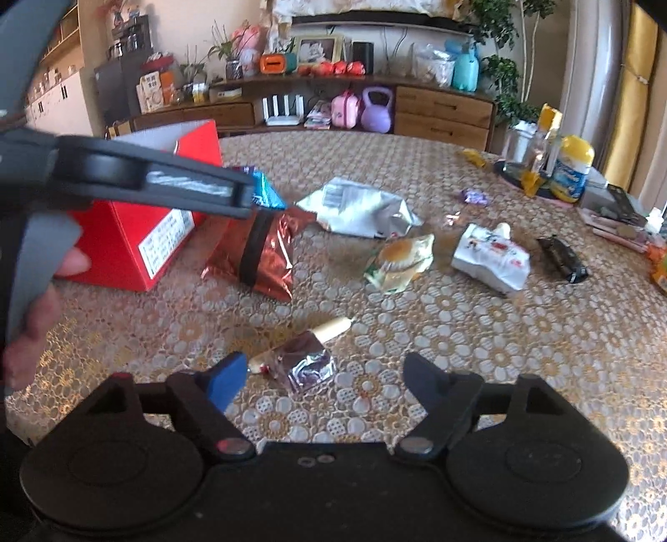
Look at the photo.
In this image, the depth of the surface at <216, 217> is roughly 35.9 centimeters.
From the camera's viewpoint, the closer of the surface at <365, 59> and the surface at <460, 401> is the surface at <460, 401>.
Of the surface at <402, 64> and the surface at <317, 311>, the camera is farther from the surface at <402, 64>.
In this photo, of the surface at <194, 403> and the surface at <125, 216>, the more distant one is the surface at <125, 216>.
